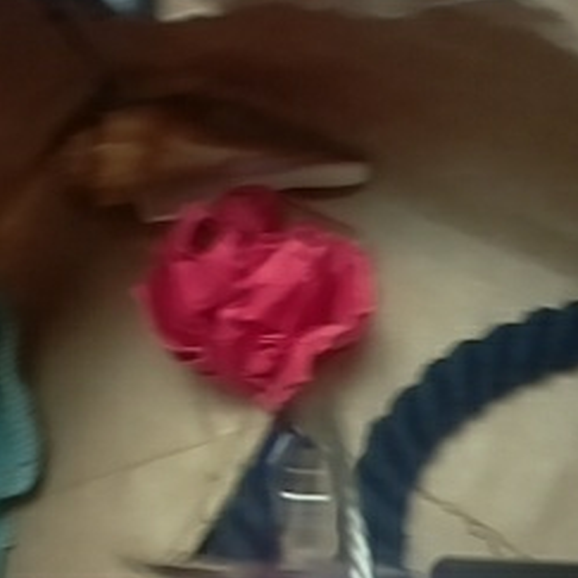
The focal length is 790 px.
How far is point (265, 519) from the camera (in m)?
0.20
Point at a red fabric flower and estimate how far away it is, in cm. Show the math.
Pixel: (248, 296)
Edge pixels: (164, 235), (338, 348)
Span in the image = √((338 − 164)² + (348 − 235)²) = 207 px
Real span ≈ 4.6 cm
Depth = focal length × real span ÷ span in the image = 790 × 4.6 ÷ 207 = 17.6 cm
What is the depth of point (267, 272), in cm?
17.8
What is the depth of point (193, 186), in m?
0.21
